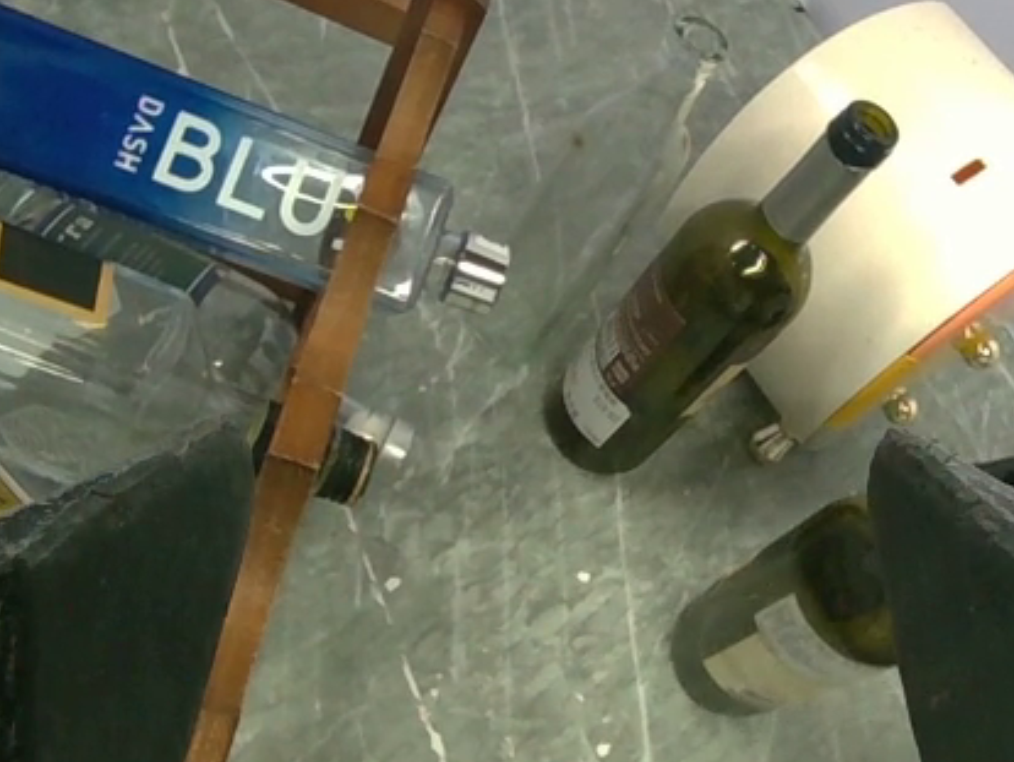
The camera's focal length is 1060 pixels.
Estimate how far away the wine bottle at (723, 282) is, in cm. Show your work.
True size ≈ 7.0 cm
Edge pixels: (671, 237), (779, 330)
Size in the image = sqrt((779 - 671)^2 + (330 - 237)^2) = 143 px
Distance from the camera = focal length * true size / size in the image = 1060 * 7.0 / 143 = 51.9 cm
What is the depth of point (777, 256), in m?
0.505
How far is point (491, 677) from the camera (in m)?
0.555
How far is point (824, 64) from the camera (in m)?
0.583
